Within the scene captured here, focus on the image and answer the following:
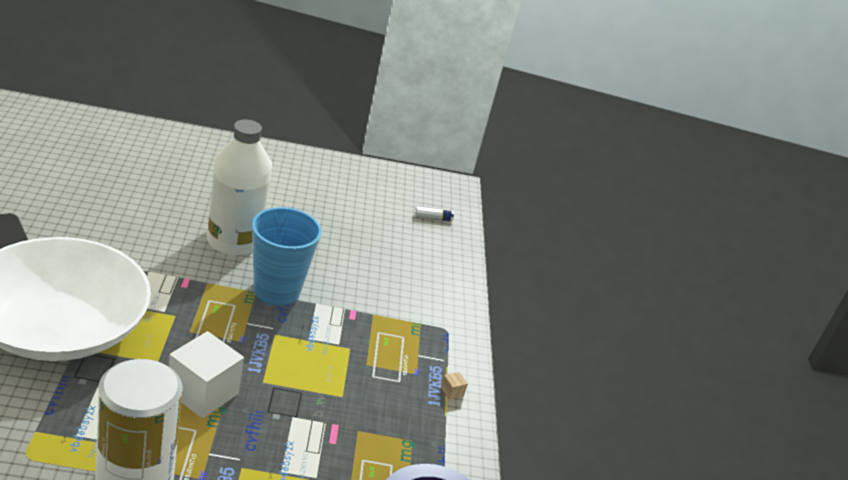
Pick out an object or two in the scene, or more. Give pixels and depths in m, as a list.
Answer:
- cup (280, 262): 1.082 m
- bowl (67, 298): 1.061 m

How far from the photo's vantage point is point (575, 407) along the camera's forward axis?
7.641 ft

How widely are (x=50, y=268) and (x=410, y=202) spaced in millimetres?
477

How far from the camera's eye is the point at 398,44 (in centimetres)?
282.4

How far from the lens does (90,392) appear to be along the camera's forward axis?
3.181 ft

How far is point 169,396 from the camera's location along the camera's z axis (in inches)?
32.37

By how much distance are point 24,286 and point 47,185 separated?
0.668 ft

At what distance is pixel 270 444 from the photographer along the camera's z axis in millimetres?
964

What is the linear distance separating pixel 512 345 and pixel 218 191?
142.5cm

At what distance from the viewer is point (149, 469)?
2.769ft

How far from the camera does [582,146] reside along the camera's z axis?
3.367m

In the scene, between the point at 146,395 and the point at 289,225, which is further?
the point at 289,225

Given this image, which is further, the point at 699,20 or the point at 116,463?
the point at 699,20

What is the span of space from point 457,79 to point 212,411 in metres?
2.024

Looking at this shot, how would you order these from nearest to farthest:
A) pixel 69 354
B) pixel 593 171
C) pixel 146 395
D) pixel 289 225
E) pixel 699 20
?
pixel 146 395, pixel 69 354, pixel 289 225, pixel 593 171, pixel 699 20

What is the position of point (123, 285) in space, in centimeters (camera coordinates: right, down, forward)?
(-31.6, 4.8, 106.9)

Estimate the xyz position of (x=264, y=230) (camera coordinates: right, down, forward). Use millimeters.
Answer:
(-177, -11, 1124)

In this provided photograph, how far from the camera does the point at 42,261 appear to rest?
42.09 inches
